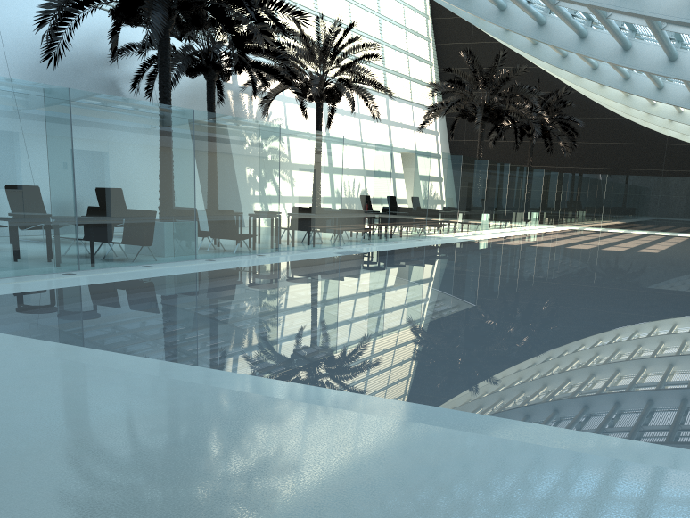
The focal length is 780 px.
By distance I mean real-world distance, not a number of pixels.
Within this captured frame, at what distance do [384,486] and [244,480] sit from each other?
27.8 inches

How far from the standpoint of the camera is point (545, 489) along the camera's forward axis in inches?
149

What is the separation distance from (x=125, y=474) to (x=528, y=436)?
8.06ft

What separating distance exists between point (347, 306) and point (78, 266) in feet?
15.5

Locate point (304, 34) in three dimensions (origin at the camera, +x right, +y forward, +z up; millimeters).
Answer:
(-1214, 25628, 6755)

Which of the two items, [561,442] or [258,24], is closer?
[561,442]

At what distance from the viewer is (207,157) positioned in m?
15.0

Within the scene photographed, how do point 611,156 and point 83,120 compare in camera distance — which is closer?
point 83,120

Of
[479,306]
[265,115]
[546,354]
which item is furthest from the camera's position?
[265,115]

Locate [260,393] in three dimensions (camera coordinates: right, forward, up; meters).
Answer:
(-0.61, 5.56, -0.96)

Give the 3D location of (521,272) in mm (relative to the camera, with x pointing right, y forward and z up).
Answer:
(3542, 15729, -267)

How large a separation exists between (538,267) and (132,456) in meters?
14.1

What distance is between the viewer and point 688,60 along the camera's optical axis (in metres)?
16.4

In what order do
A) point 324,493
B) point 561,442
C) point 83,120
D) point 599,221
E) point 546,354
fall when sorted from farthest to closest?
point 599,221, point 83,120, point 546,354, point 561,442, point 324,493

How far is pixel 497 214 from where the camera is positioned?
103ft

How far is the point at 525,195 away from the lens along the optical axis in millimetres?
34731

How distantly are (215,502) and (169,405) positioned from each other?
1.70 meters

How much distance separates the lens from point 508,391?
597 centimetres

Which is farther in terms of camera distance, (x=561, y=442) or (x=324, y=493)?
(x=561, y=442)

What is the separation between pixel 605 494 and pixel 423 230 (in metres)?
21.1

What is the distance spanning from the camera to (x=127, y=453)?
13.6 feet

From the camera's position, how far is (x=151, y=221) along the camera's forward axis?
1378cm

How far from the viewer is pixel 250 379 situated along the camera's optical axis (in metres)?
6.04
